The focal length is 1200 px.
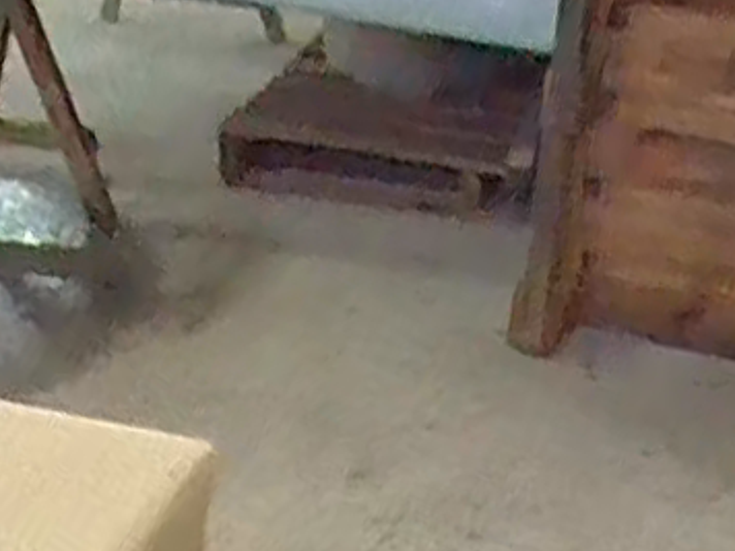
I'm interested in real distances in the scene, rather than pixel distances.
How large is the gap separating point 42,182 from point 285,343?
0.630 metres

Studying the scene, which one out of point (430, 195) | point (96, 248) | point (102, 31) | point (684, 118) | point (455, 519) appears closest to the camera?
point (455, 519)

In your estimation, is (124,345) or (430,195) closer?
(124,345)

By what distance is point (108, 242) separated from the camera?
210.4 cm

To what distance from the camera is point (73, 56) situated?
2.748m

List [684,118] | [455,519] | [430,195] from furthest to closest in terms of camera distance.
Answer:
[430,195] → [684,118] → [455,519]

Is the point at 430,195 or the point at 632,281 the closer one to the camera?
the point at 632,281

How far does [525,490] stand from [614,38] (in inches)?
24.85

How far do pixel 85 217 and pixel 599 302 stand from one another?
3.031 feet

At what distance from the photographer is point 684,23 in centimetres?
160.3

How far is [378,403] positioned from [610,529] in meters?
0.409

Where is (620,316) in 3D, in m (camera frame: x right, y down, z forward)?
(0.411, 0.067, 1.919)

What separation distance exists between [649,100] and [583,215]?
201 millimetres

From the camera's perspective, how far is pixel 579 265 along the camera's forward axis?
6.042 feet

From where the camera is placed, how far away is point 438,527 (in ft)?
4.940

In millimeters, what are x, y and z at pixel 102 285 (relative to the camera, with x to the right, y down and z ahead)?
(-440, 17, 2031)

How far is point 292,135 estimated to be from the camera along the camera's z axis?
2351 mm

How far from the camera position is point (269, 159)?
2371 mm

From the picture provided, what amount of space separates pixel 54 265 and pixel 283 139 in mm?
537

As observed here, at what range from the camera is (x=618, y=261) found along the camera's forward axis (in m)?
1.825

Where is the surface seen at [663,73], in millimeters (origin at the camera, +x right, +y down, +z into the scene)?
(428, -292, 1704)

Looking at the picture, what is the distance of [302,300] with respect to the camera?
1901mm

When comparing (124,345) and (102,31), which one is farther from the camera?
(102,31)
